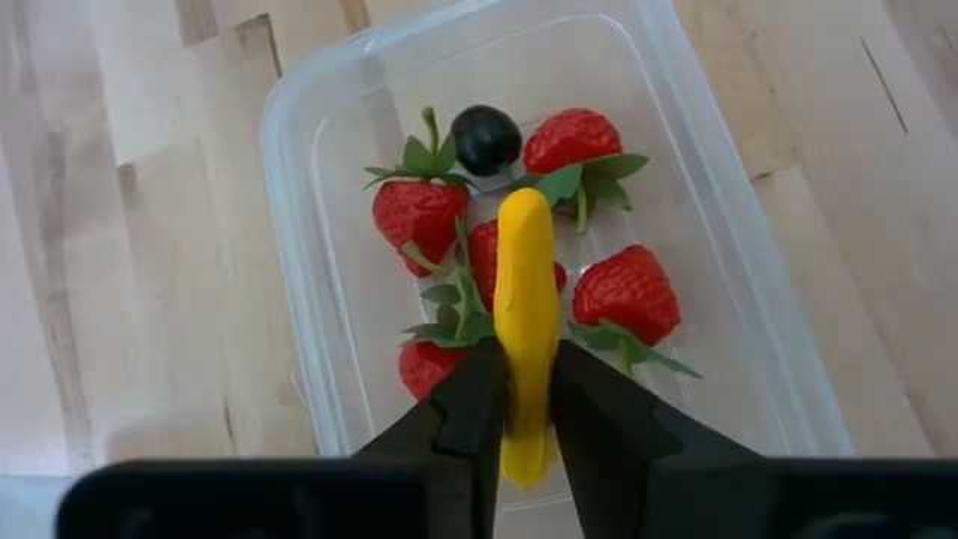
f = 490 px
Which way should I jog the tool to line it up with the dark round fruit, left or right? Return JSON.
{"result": "left"}
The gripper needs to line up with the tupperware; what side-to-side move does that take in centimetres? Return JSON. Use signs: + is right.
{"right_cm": 1.2}
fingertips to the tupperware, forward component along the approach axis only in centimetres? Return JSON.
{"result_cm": 15.4}
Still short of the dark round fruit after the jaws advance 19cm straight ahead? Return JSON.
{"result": false}
